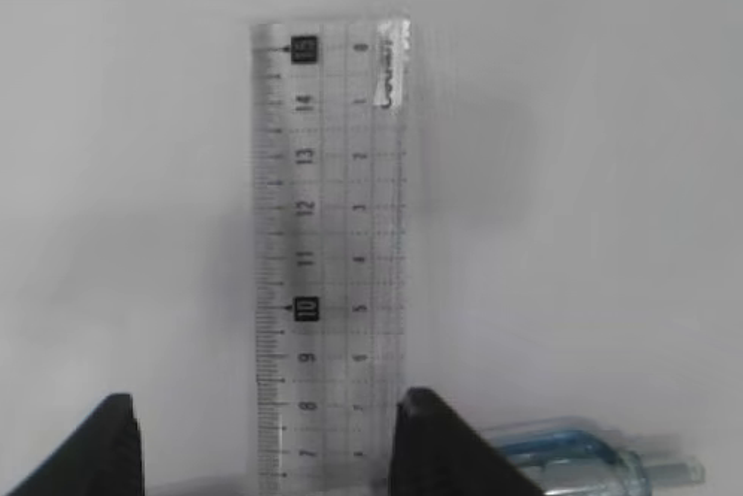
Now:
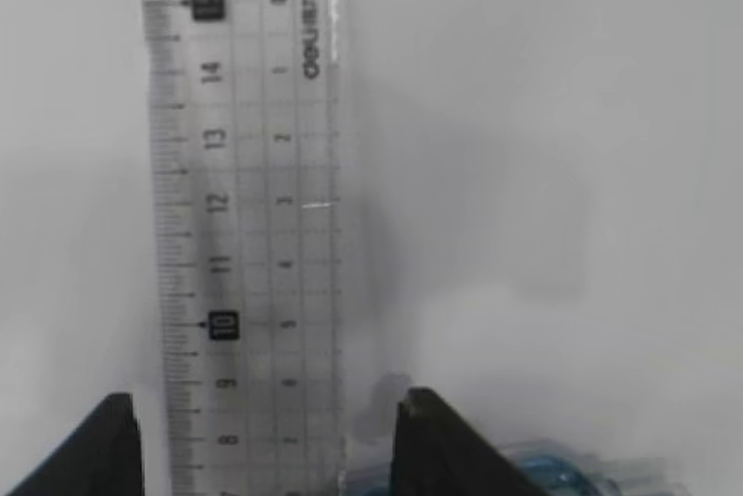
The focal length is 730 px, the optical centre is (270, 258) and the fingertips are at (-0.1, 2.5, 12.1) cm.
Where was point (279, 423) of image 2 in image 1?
[350, 392]
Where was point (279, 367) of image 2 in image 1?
[351, 344]
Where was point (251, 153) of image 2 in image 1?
[334, 168]
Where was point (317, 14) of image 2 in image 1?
[391, 58]
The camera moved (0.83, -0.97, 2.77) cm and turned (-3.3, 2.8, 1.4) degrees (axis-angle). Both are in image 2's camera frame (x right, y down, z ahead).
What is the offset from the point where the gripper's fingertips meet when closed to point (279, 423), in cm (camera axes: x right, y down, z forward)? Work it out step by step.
Match in image 1: (350, 392)
Lens distortion: small
Corrected for the turn = (350, 392) rotated by (3.3, -2.8, -1.4) degrees = (316, 347)
Shift in y = 347 - 423 = -76 px
Pixels from centre = 347 - 258 = 89 px
Depth = (focal length * move down - pixels from centre * move ahead) / shift = (730 * (-0.97) - 89 * 2.77) / (-76) = (-708.1 - 246.53) / (-76) = -954.63 / (-76) = 12.6 cm
Right of the camera = (x - centre x) * depth / focal length = (279 - 270) * 12.6 / 730 = 0.2 cm
Down from the camera = (y - centre y) * depth / focal length = (423 - 258) * 12.6 / 730 = 2.8 cm
From the fingertips = (right, down, depth) - fingertips = (0.2, 2.8, 12.6) - (-0.1, 2.5, 12.1) = (0.3, 0.3, 0.5) cm
If I closed now, would that point be between the fingertips? yes
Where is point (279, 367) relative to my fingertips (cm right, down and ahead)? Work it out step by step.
Match in image 1: (351, 344)
Lens distortion: small
Corrected for the turn = (351, 344) rotated by (3.3, -2.8, -1.4) degrees = (316, 300)
Shift in y = 300 - 367 = -67 px
Pixels from centre = 300 - 258 = 42 px
Depth = (focal length * move down - pixels from centre * move ahead) / shift = (730 * (-0.97) - 42 * 2.77) / (-67) = (-708.1 - 116.34) / (-67) = -824.44 / (-67) = 12.3 cm
Right of the camera = (x - centre x) * depth / focal length = (279 - 270) * 12.3 / 730 = 0.2 cm
Down from the camera = (y - centre y) * depth / focal length = (367 - 258) * 12.3 / 730 = 1.8 cm
From the fingertips = (right, down, depth) - fingertips = (0.2, 1.8, 12.3) - (-0.1, 2.5, 12.1) = (0.3, -0.7, 0.2) cm
If I closed now, would that point be between the fingertips? yes
